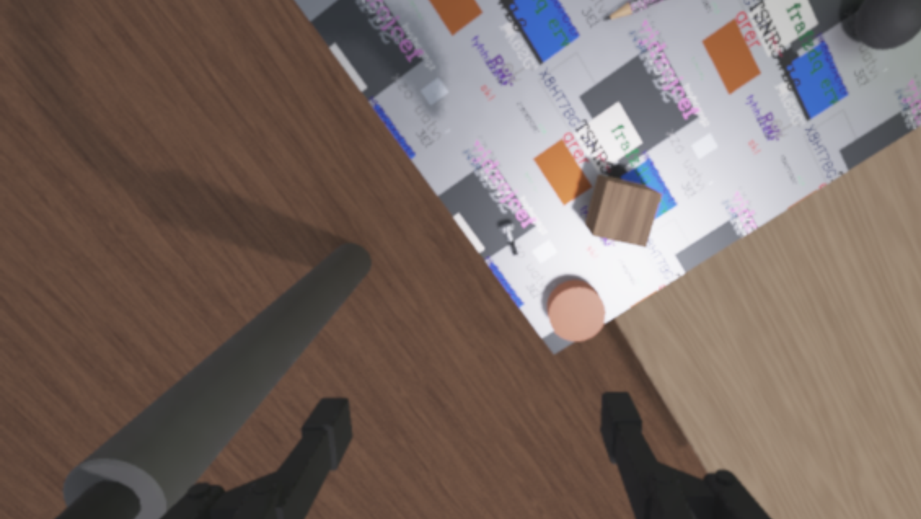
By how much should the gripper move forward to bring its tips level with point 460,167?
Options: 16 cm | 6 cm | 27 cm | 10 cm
27 cm
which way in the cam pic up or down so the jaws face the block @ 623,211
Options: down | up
up
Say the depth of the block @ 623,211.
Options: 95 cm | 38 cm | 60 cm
38 cm
